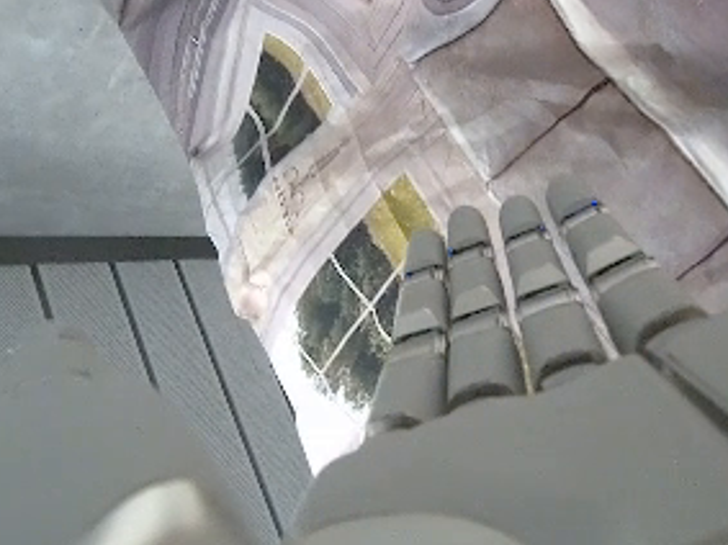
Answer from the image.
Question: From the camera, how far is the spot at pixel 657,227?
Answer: 47.3 cm

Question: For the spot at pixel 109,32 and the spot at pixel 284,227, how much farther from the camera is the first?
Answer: 41.5 cm

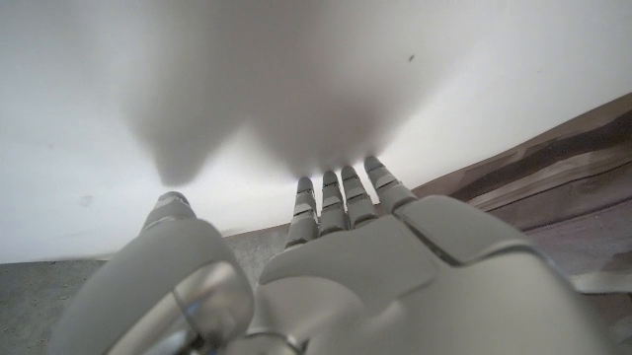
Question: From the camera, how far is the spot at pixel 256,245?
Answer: 80.3 cm

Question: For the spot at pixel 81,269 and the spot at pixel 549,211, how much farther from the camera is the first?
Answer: 21.2 cm

